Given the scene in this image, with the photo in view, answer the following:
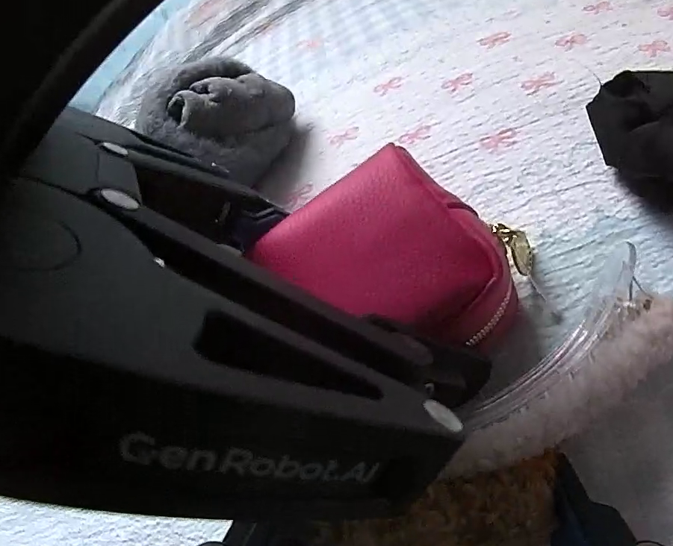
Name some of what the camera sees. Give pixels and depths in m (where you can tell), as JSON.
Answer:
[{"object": "white fuzzy clip", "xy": [612, 361]}, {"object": "pouch", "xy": [394, 249], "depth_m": 0.119}]

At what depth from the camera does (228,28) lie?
377 millimetres

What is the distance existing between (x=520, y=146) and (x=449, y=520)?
0.450 feet

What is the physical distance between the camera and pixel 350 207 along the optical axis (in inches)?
5.10

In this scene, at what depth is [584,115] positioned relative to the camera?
0.154 meters

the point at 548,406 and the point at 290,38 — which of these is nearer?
the point at 548,406

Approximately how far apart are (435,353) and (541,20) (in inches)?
7.53

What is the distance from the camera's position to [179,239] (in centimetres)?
7.2

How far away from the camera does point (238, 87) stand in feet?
0.693

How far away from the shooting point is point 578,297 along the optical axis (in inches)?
4.91

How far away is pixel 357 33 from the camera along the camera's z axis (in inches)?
10.26

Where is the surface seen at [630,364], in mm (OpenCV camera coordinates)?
(67, 19, 88)

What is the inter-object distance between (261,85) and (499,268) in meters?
0.165

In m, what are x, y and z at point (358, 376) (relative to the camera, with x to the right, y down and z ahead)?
(0.003, 0.016, 0.069)

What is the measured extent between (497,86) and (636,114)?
0.071 meters

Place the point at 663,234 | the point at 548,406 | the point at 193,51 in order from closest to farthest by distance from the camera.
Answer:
the point at 548,406
the point at 663,234
the point at 193,51

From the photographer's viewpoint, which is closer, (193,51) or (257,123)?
(257,123)

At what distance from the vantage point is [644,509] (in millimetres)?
87
